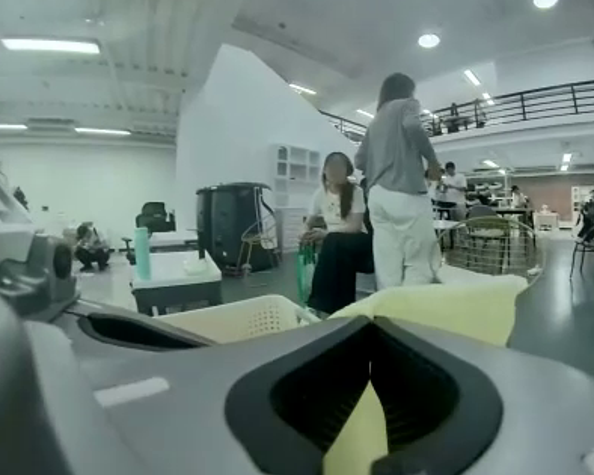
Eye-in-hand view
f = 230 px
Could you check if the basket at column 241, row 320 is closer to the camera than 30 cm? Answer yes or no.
no
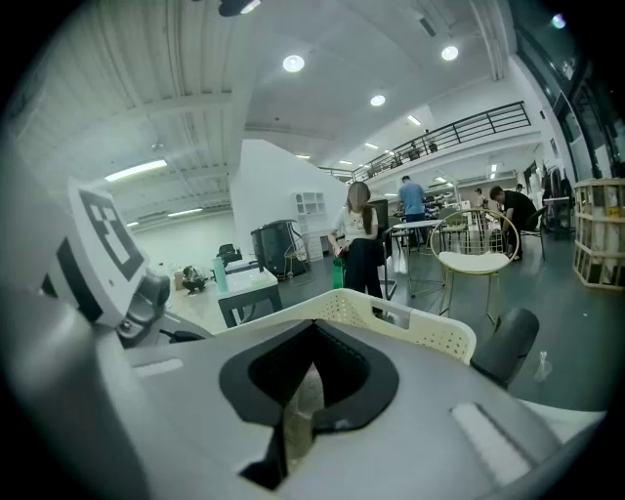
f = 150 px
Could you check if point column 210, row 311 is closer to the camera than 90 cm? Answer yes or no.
no
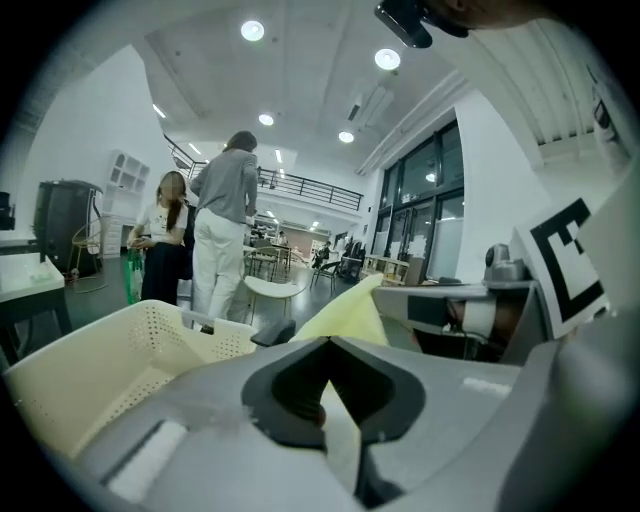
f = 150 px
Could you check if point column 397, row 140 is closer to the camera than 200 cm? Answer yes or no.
no
